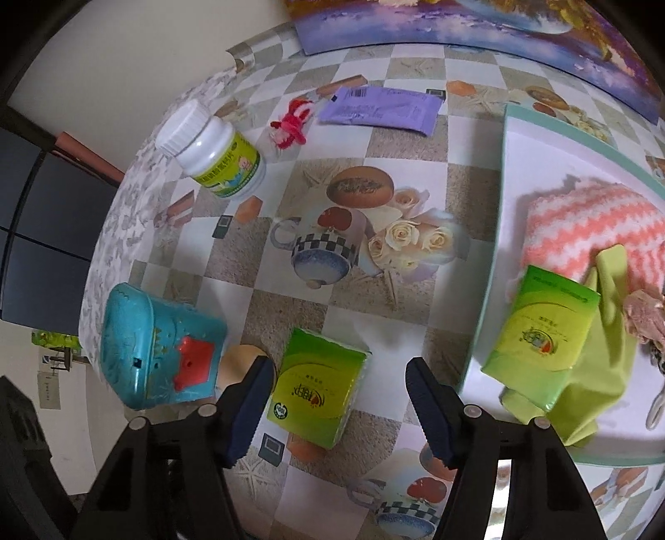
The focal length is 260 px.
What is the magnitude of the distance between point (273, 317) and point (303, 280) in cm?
3.6

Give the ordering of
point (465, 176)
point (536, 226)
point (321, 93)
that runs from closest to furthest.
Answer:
point (536, 226) → point (465, 176) → point (321, 93)

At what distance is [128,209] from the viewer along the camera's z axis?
0.35m

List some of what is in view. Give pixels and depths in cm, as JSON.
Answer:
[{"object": "green tissue pack", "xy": [318, 386], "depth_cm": 13.8}]

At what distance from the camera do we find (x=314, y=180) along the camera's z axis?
7.89 inches

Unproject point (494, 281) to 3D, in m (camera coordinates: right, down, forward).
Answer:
(0.097, -0.007, 0.135)

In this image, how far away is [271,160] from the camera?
8.84 inches

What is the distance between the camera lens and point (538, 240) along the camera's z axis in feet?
0.38

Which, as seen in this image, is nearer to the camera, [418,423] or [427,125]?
[418,423]

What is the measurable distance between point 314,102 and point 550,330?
298 mm

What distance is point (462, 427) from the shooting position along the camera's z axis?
0.06m

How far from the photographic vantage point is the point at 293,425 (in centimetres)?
13.9

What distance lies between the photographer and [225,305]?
0.671ft

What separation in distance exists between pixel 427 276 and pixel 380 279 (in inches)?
1.21

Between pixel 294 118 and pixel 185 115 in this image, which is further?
pixel 294 118

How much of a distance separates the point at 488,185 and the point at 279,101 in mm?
264

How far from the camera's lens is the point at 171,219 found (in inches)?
10.53

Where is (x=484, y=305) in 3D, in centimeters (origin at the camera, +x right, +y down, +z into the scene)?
(7.4, 0.7, 11.4)
